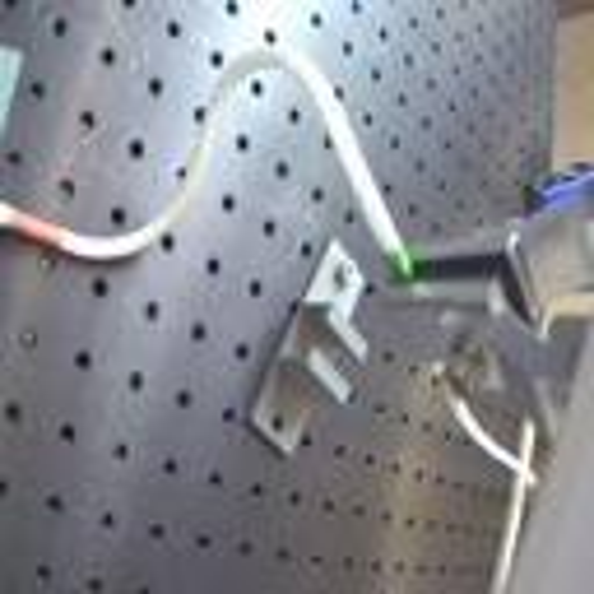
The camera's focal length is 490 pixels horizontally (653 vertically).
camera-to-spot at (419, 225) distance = 0.312m
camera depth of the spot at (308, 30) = 0.259m
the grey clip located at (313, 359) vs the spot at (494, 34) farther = the spot at (494, 34)
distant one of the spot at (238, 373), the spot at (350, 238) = the spot at (350, 238)
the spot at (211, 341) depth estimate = 0.226m
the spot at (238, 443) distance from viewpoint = 0.235m
